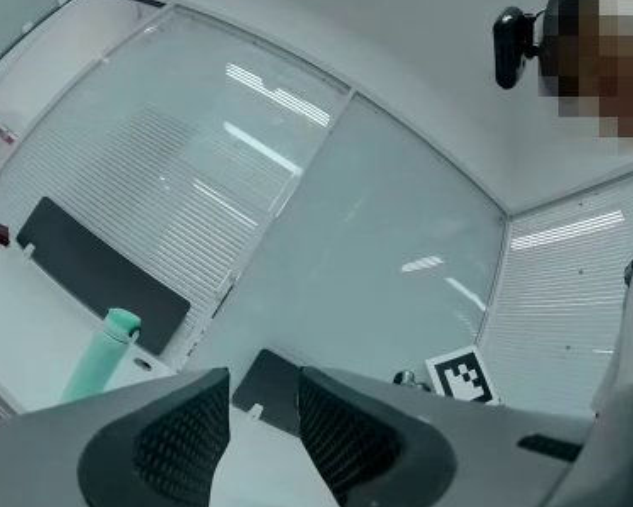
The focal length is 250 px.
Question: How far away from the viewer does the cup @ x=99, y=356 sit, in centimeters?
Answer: 31.5

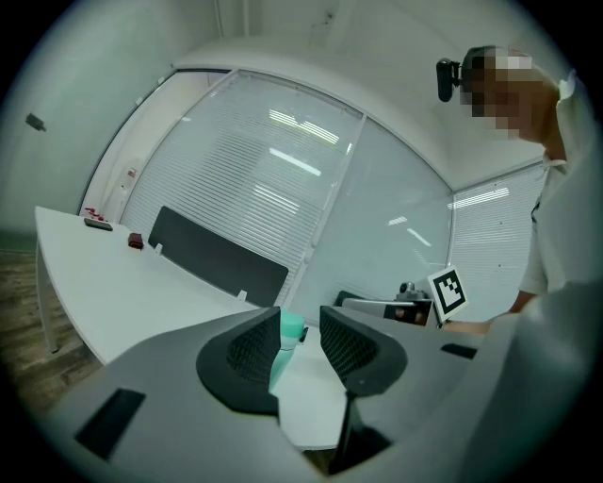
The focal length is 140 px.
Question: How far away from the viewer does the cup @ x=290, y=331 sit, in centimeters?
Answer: 18.1

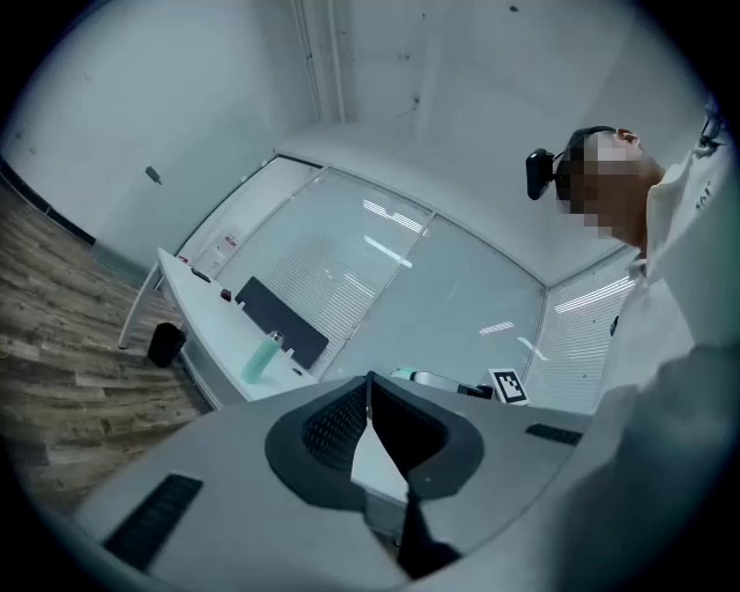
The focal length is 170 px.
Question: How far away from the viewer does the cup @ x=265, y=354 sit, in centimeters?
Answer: 53.9

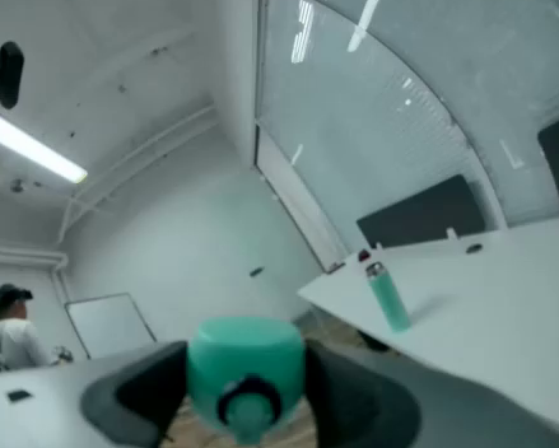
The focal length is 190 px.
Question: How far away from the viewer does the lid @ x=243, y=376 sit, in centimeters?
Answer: 6.1

